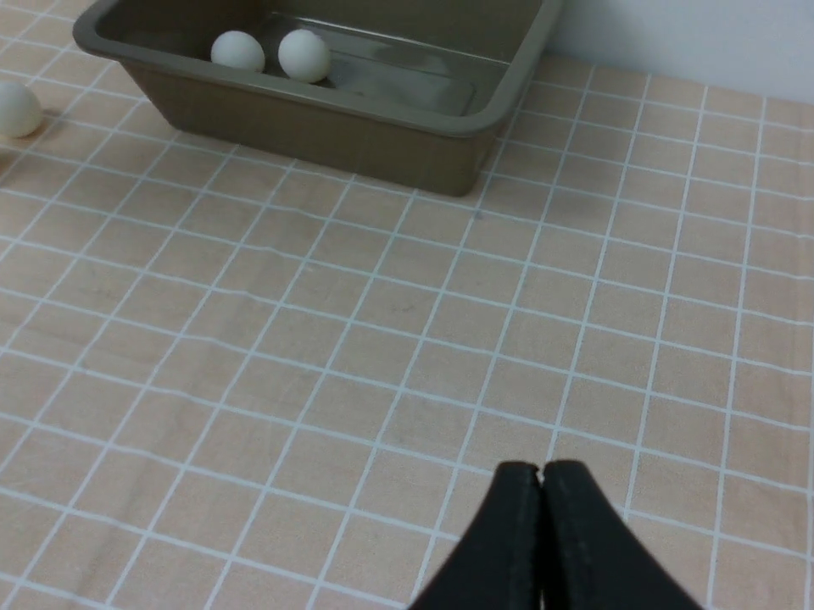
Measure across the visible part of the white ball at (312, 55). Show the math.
True size: about 4.0 cm
Opposite edges: (278, 55), (331, 55)
Size in pixels = 331 - 278 = 53 px
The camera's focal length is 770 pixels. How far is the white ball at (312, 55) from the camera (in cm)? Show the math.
Depth = focal length * true size / size in pixels = 770 * 4.0 / 53 = 58.1 cm
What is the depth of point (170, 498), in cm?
41.7
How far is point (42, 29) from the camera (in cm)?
67.2
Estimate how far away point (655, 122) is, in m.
0.622
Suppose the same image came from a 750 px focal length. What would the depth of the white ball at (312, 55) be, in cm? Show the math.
Depth = focal length * true size / size in pixels = 750 * 4.0 / 53 = 56.6 cm
